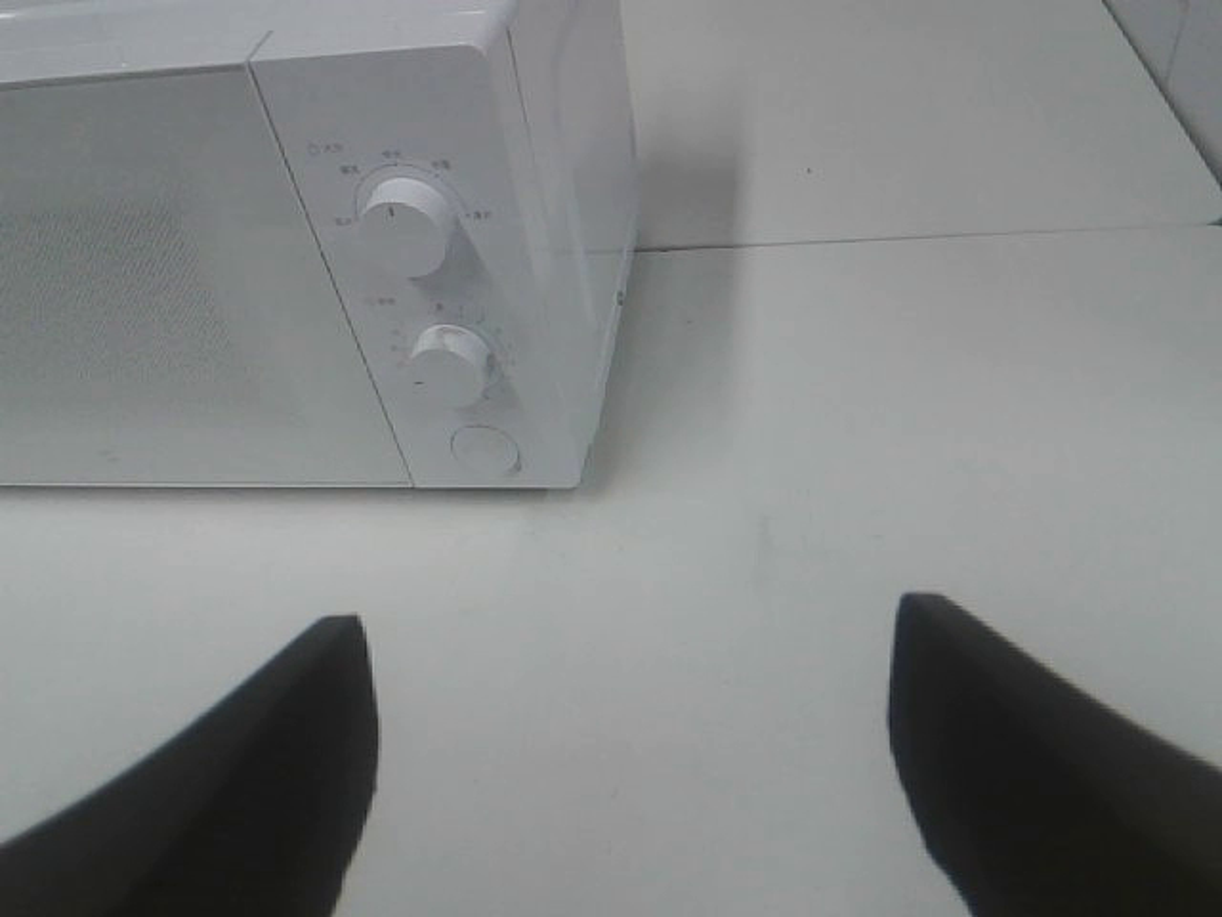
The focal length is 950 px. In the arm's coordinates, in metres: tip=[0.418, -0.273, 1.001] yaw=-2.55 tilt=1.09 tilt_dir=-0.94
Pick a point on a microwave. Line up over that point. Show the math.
Microwave: pixel (316, 237)
Spot straight below the gripper: below the picture
Offset right in the picture ≈ -0.131 m
Offset up in the picture ≈ 0.280 m
Picture right, in the arm's axes = (cos(yaw), sin(yaw)) = (cos(-2.55), sin(-2.55)) = (-0.830, -0.558)
Picture up, in the arm's axes = (-sin(yaw), cos(yaw)) = (0.558, -0.830)
Move = offset right × picture right + offset up × picture up = -0.131 × (-0.830, -0.558) + 0.280 × (0.558, -0.830) = (0.265, -0.159) m
Target = tip + move = (0.418, -0.273) + (0.265, -0.159) = (0.683, -0.432) m
Distance to move = √(0.265² + (-0.159)²) = 0.309 m
Lined up to begin with (within 0.02 m)? 0.309 ≥ 0.02, so no
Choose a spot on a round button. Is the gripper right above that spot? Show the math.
Round button: pixel (485, 449)
Spot straight below the gripper: below the picture
Offset right in the picture ≈ -0.074 m
Offset up in the picture ≈ 0.258 m
Picture right, in the arm's axes = (cos(yaw), sin(yaw)) = (cos(-2.55), sin(-2.55)) = (-0.830, -0.558)
Picture up, in the arm's axes = (-sin(yaw), cos(yaw)) = (0.558, -0.830)
Move = offset right × picture right + offset up × picture up = -0.074 × (-0.830, -0.558) + 0.258 × (0.558, -0.830) = (0.205, -0.173) m
Target = tip + move = (0.418, -0.273) + (0.205, -0.173) = (0.623, -0.446) m
Distance to move = √(0.205² + (-0.173)²) = 0.268 m
Lined up (within 0.02 m)? 0.268 ≥ 0.02, so no
